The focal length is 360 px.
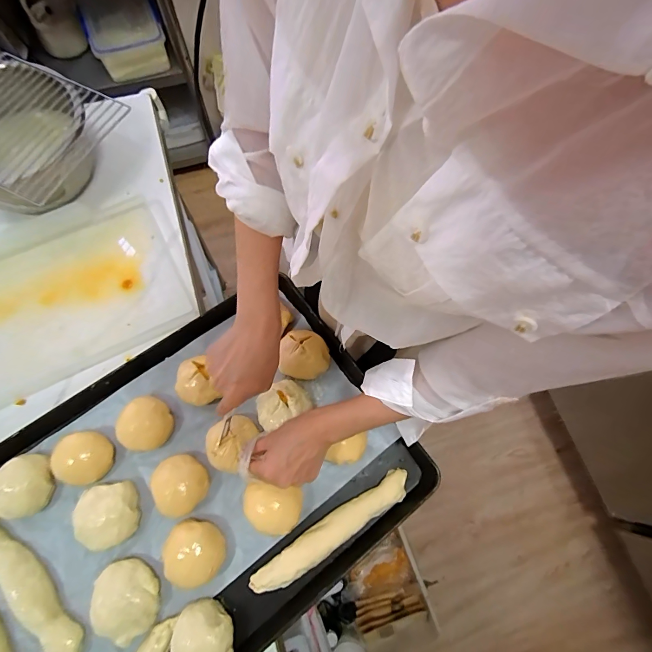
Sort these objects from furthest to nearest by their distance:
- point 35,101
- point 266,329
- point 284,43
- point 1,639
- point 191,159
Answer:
point 191,159 → point 35,101 → point 1,639 → point 266,329 → point 284,43

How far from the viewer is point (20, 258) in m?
0.58

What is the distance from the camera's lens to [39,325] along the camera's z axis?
0.55 metres

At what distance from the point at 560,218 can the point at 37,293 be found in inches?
27.31

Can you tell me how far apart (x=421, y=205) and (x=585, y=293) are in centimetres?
9.4

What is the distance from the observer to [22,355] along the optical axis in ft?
1.75

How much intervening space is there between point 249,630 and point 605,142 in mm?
577

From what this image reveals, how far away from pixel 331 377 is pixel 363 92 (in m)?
0.41

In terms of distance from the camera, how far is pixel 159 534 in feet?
1.56

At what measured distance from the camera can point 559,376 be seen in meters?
0.26

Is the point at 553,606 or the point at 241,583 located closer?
the point at 241,583

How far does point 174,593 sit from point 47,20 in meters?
1.66

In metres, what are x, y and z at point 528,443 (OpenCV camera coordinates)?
(0.770, 0.445, 1.361)

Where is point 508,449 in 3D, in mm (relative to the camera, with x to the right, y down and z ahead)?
(637, 431, 1251)

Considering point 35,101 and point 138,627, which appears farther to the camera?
point 35,101

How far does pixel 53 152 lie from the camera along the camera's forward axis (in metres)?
0.54

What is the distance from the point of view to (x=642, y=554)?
3.413 feet

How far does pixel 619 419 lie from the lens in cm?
107.6

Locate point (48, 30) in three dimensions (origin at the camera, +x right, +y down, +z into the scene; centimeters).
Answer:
(-90.7, -96.6, 117.3)

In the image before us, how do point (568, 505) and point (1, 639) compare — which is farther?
point (568, 505)

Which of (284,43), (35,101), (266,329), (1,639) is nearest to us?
(284,43)

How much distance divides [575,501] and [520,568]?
30.7 centimetres

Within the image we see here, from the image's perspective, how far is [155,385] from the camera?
0.53 m
